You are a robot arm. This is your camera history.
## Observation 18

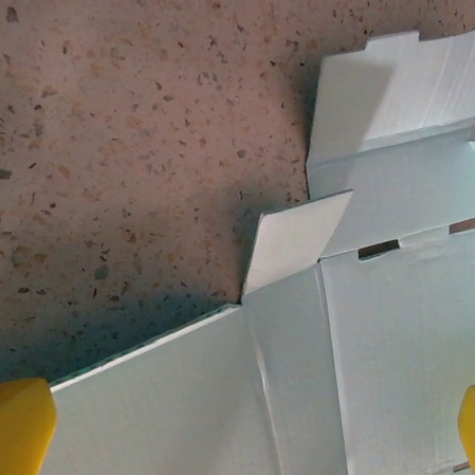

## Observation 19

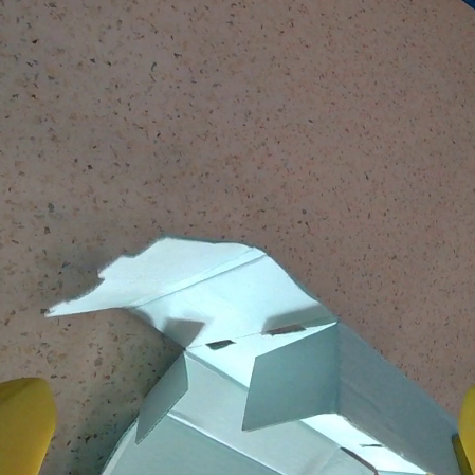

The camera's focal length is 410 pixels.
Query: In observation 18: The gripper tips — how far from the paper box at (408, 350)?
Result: 13.0cm
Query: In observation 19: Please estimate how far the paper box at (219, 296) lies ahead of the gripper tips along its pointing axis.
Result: 7.9cm
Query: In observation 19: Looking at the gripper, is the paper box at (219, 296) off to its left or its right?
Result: left
